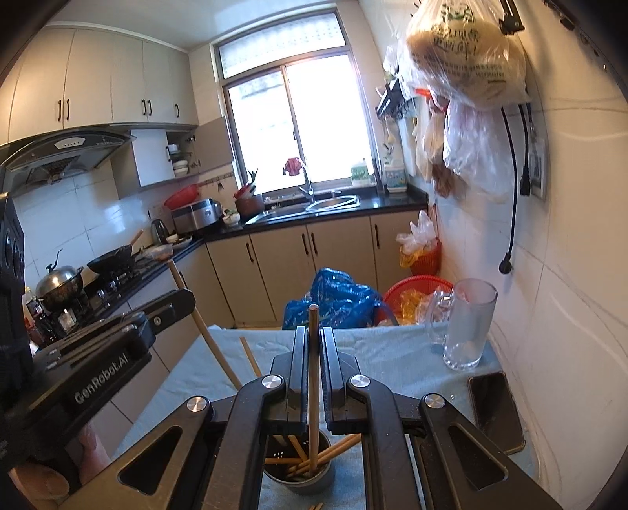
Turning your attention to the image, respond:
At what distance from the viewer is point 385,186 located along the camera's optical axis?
1581 millimetres

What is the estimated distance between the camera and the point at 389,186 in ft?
5.095

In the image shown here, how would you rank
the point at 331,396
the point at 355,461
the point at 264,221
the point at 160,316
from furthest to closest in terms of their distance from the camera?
1. the point at 264,221
2. the point at 355,461
3. the point at 160,316
4. the point at 331,396

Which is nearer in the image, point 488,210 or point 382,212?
point 488,210

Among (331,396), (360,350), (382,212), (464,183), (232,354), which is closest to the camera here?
(331,396)

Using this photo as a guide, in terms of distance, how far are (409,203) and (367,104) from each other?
35.11 inches

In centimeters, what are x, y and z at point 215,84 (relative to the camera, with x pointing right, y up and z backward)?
(-80.7, 160.6, -149.2)

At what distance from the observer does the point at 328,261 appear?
1437 millimetres

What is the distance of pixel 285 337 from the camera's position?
1.788 ft

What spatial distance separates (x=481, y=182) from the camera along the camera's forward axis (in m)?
0.408

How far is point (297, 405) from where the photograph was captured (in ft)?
0.228

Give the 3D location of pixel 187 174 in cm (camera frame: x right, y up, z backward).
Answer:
(-105.2, 83.1, -176.9)

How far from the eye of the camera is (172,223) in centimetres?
180.7

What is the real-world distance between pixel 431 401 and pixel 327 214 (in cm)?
130.6

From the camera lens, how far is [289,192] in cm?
191.0

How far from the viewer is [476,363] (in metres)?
0.342

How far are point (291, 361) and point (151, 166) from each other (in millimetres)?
1783

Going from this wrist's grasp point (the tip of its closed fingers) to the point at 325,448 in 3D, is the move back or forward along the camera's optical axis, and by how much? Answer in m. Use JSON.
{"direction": "forward", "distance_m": 0.081}

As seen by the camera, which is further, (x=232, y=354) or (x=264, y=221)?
(x=264, y=221)

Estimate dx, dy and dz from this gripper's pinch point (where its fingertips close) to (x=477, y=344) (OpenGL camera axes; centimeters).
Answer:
(28.2, -8.8, -19.2)

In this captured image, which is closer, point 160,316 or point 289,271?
point 160,316

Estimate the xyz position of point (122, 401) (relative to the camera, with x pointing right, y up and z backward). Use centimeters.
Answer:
(-85.9, -59.9, -73.0)

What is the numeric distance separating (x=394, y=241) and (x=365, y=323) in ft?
2.431

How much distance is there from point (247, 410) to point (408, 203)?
53.36 inches

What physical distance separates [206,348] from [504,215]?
2.706ft

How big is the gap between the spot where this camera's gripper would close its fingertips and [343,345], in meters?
0.381

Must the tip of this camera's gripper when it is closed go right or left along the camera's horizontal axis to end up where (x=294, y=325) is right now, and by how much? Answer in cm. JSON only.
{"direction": "left", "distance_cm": 5.3}
